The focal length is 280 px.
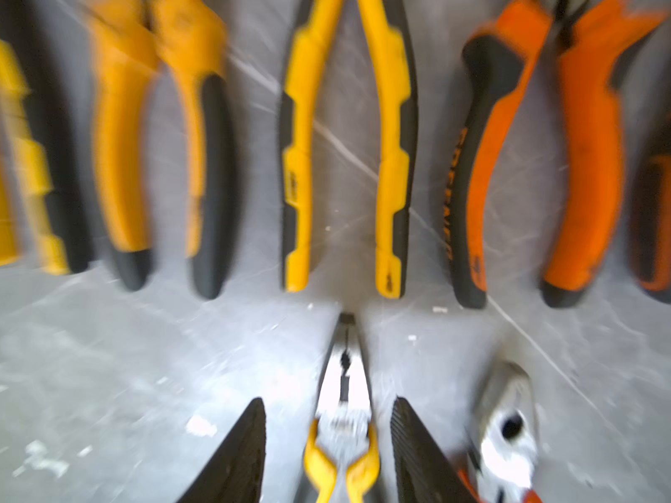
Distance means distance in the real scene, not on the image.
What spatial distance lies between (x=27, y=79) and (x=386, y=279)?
15.7 cm

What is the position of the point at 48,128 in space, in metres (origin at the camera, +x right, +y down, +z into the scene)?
(-0.116, -0.046, 0.109)

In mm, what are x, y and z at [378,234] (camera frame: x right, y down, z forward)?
(16, -6, 112)

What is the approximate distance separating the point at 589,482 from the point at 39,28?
307 mm

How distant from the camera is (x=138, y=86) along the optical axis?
0.106m

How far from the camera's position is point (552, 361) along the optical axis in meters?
0.130

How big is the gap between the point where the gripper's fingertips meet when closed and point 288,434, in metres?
0.062

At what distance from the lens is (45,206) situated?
111 millimetres

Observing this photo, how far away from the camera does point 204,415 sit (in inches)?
5.61

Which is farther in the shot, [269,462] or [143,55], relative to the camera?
[269,462]

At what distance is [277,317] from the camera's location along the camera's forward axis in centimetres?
13.2

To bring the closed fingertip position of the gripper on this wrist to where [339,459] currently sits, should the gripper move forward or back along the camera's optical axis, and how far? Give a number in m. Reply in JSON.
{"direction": "forward", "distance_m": 0.033}

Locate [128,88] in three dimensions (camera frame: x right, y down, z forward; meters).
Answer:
(-0.079, -0.058, 0.104)

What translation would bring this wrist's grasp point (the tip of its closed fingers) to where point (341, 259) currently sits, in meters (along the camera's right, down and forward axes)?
(0.007, -0.048, 0.032)

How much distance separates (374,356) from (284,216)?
0.241ft

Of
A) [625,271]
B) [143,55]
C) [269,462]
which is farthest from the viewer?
[269,462]

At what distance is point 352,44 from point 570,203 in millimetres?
102

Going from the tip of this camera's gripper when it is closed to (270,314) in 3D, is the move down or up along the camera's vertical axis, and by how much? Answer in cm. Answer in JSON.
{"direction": "up", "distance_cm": 2.3}

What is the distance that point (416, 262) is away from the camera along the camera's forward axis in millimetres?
125

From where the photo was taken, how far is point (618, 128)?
9.9 cm

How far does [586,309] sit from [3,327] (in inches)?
11.09

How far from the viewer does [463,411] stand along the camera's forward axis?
0.136 meters

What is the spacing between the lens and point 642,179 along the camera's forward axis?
112mm

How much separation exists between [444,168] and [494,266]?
0.044 meters

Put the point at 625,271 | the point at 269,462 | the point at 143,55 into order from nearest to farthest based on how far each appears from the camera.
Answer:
1. the point at 143,55
2. the point at 625,271
3. the point at 269,462

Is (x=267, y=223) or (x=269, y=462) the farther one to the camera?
(x=269, y=462)
